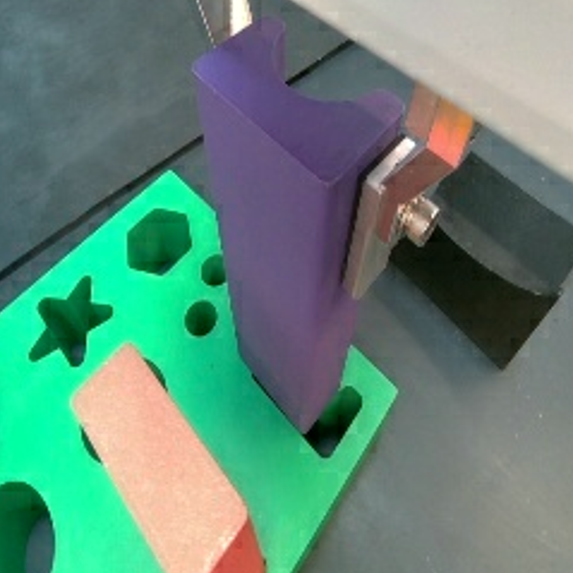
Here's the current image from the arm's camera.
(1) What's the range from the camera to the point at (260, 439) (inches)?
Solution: Estimated at 8.5 in.
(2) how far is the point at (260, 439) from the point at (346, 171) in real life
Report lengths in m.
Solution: It's about 0.150 m.
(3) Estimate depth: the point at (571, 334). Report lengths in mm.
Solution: The depth is 305 mm.
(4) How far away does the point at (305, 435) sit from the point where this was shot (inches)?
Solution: 10.5 in.
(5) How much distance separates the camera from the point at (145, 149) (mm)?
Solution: It's about 379 mm away.
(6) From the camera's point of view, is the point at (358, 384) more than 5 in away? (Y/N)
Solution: Y
